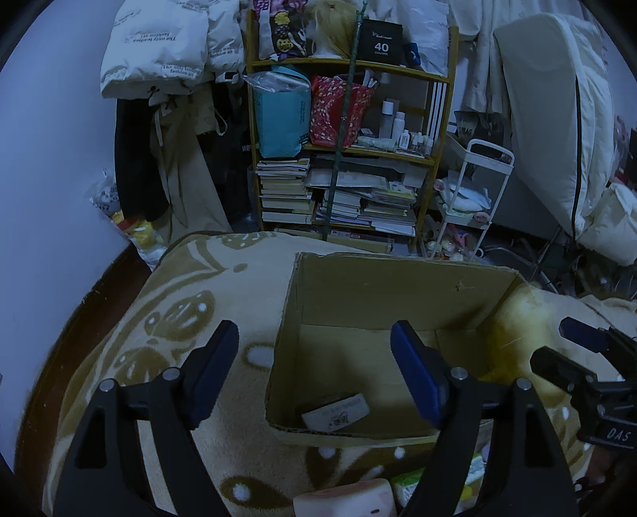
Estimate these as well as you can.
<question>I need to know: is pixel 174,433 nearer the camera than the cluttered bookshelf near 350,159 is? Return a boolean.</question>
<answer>true</answer>
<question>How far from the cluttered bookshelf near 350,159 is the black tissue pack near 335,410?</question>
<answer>roughly 33.4 inches</answer>
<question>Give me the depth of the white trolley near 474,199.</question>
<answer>roughly 28.3 inches</answer>
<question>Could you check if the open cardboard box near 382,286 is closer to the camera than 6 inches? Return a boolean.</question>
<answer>false</answer>
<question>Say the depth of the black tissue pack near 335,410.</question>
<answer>roughly 7.8 inches</answer>
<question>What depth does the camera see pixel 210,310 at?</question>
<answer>roughly 11.6 inches</answer>
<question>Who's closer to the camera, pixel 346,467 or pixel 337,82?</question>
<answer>pixel 346,467</answer>
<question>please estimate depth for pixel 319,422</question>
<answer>roughly 7.5 inches</answer>
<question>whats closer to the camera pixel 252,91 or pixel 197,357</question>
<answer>pixel 197,357</answer>
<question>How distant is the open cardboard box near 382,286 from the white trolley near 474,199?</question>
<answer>roughly 29.1 inches</answer>
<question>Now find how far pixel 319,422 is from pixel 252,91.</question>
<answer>roughly 34.4 inches</answer>
